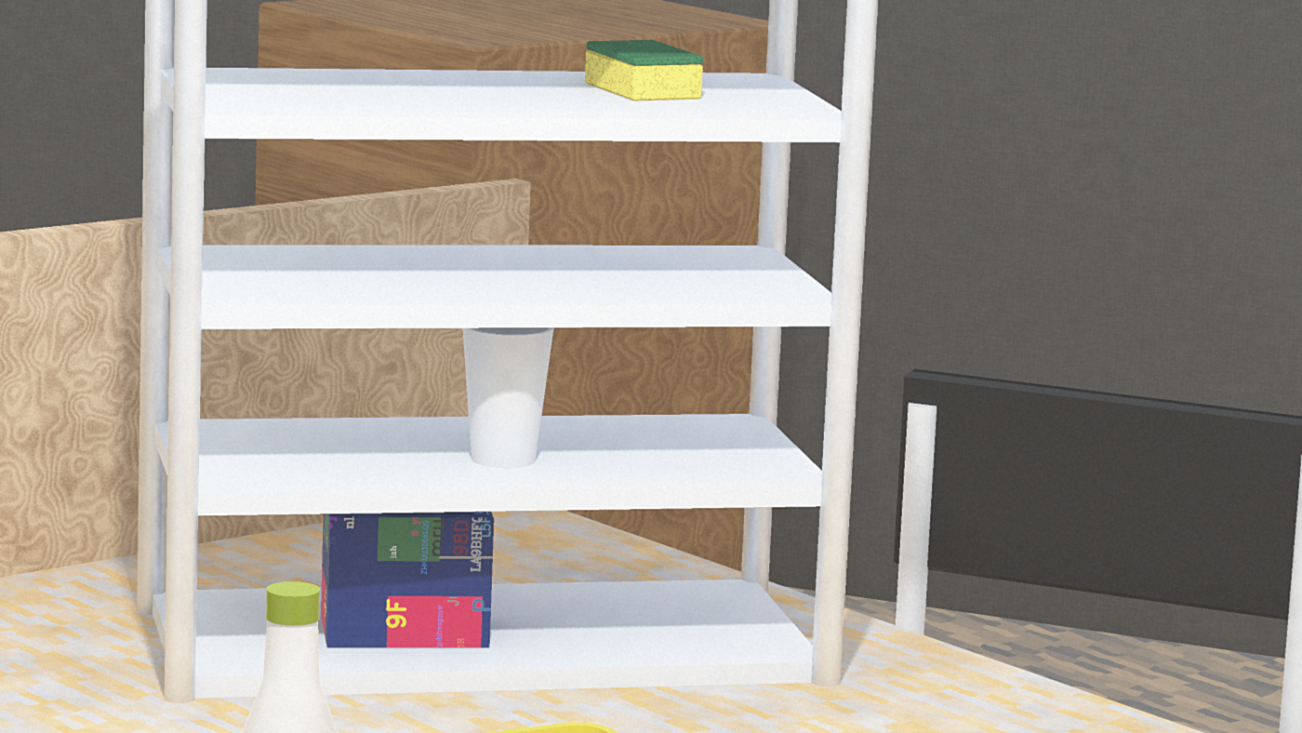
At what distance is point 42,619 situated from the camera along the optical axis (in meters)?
2.890

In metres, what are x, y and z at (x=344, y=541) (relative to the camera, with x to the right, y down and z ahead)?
(-0.220, 0.126, 2.781)

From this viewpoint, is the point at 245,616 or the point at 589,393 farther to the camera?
the point at 589,393

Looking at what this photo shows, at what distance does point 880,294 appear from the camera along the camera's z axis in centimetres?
590.5

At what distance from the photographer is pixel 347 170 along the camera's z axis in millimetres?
4912

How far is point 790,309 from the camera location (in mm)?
2751

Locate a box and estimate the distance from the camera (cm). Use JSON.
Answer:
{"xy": [407, 579], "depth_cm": 279.4}

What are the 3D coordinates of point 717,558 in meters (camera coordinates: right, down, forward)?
(0.088, 0.254, 5.121)

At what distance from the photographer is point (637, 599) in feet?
9.696

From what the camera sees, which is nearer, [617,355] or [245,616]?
[245,616]

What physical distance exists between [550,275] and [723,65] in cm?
217.1

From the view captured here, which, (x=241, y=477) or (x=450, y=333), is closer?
(x=241, y=477)

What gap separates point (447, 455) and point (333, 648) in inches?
6.44

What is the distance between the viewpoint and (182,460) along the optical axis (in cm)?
267.0

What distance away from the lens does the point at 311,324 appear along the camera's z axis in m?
2.678

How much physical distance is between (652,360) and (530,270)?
2.145 metres

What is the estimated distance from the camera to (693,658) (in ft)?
9.228

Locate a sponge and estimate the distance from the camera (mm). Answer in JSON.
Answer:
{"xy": [644, 70], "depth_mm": 2769}

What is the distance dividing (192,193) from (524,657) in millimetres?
429
